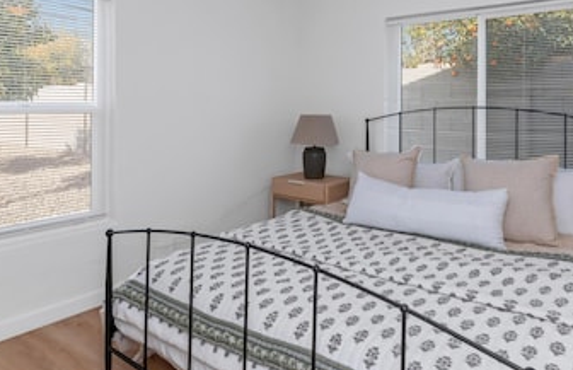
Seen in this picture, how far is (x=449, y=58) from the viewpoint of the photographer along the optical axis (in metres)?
3.50

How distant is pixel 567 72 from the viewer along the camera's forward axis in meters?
2.95

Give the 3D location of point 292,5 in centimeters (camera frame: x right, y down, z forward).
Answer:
(7, -170, 433)

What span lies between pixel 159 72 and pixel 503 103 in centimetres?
250

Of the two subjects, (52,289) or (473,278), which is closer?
(473,278)

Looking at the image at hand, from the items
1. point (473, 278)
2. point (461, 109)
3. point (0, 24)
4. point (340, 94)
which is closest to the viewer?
point (473, 278)

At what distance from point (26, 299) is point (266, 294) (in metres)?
1.79

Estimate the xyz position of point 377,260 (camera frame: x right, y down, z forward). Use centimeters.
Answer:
(45, 35, 230)

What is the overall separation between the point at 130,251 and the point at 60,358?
0.90 metres

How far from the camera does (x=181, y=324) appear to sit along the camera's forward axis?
214 centimetres

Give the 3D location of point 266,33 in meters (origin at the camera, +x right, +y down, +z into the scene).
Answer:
(-0.16, -1.37, 4.15)

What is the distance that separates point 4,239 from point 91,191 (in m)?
0.56

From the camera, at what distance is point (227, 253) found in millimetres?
2441

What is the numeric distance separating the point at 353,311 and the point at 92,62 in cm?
246

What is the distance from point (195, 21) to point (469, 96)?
2.18m

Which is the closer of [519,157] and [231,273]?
[231,273]

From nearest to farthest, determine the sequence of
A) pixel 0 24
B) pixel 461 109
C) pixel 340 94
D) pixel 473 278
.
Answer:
pixel 473 278
pixel 0 24
pixel 461 109
pixel 340 94

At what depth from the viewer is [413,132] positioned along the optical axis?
12.4 feet

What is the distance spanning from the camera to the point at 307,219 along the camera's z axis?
10.1 feet

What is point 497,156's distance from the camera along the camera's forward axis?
3.34 meters

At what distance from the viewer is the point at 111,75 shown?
3.24m

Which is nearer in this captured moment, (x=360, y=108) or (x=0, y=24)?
(x=0, y=24)

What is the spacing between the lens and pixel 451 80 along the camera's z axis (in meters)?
3.52
